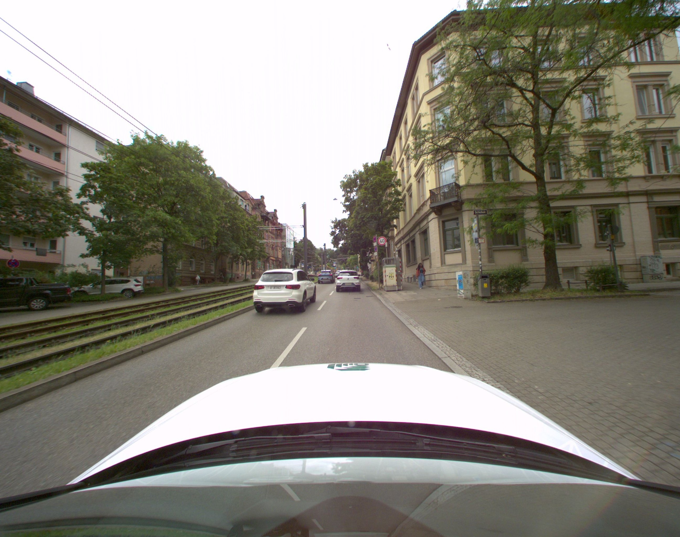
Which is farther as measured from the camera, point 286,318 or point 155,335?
point 286,318

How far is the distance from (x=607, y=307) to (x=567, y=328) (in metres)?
3.43

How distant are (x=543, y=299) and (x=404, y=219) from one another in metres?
15.7

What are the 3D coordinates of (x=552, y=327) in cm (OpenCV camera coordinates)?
(454, 130, 556)

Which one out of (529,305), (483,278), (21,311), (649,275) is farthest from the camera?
(21,311)

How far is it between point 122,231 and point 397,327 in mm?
20500

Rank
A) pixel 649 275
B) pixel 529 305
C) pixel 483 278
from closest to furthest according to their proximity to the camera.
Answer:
pixel 529 305
pixel 483 278
pixel 649 275

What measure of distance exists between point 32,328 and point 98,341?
17.4 ft

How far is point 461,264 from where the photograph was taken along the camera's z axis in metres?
14.4

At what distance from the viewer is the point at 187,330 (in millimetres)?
6291

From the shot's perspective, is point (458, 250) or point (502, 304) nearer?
point (502, 304)

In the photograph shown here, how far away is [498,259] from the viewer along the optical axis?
46.2 ft

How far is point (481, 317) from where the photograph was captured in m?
7.20

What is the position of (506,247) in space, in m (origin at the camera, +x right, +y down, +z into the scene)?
(9.00, -1.09, 14.12)

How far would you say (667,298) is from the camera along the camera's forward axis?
27.9 feet

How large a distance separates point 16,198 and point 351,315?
52.5 feet

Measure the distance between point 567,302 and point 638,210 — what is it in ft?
36.2

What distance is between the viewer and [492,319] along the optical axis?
675cm

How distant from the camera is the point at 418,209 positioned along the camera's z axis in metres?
18.5

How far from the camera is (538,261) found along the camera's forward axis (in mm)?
13883

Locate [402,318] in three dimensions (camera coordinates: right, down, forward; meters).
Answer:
(1.73, 1.55, 7.69)

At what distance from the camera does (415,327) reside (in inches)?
255

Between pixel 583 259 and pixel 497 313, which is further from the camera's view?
pixel 583 259
